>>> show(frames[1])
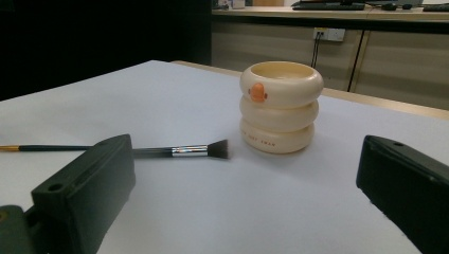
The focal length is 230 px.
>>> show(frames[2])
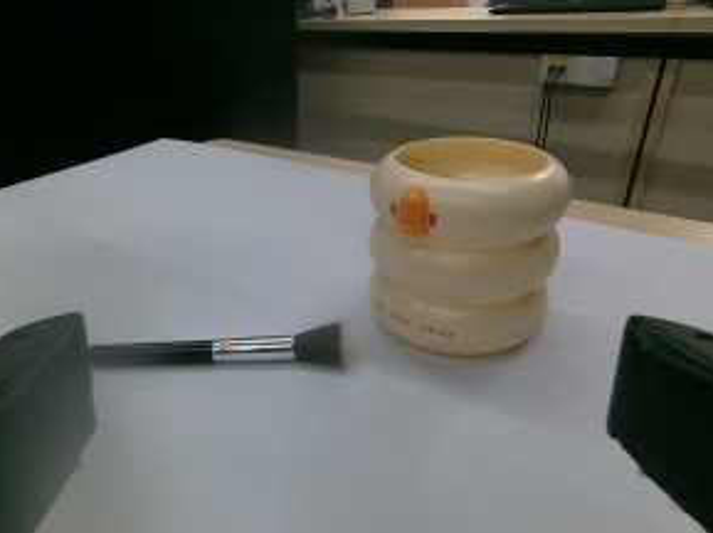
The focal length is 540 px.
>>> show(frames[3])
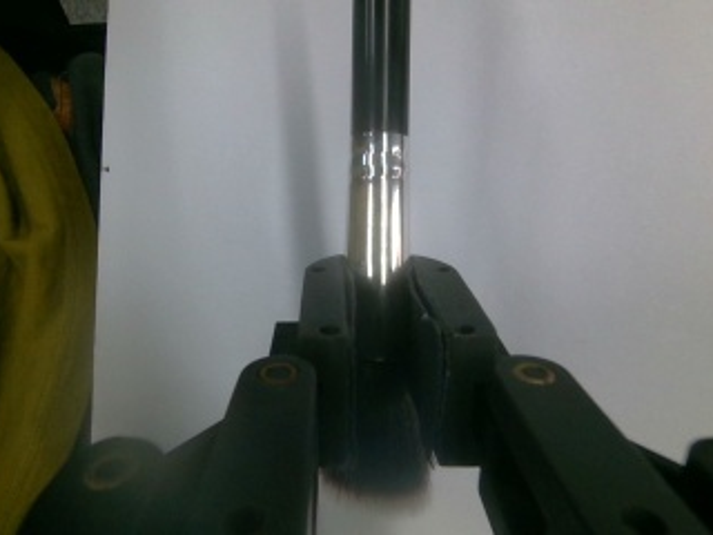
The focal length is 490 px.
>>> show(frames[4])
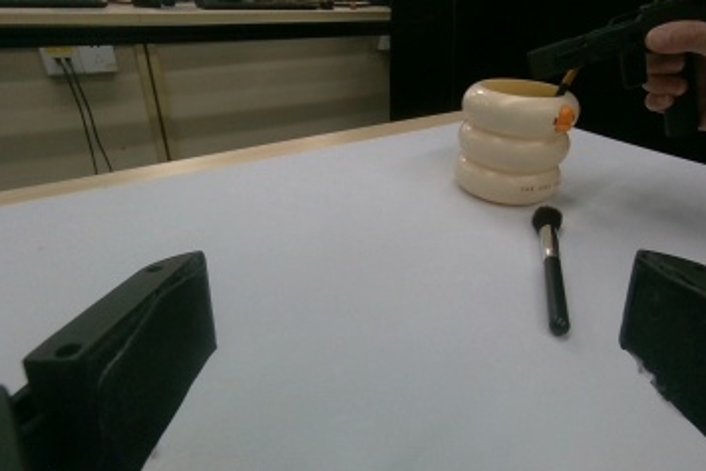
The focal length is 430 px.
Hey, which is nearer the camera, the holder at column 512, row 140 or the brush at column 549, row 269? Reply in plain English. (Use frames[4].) The brush sits closer.
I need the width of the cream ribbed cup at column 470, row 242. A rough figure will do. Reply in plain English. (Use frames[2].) Just about 10 centimetres.
